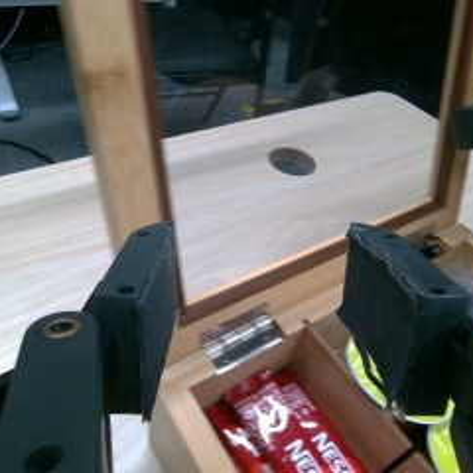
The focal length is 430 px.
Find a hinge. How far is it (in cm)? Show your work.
Pixel: (243, 332)
Edges: (232, 320), (251, 357)
Size in pixels = sqrt((251 - 232)^2 + (357 - 320)^2) = 42 px
True size: about 1.9 cm
Distance = focal length * true size / size in pixels = 430 * 1.9 / 42 = 19.5 cm
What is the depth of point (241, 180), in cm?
18.8
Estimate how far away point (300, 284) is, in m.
0.217
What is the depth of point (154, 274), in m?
0.092
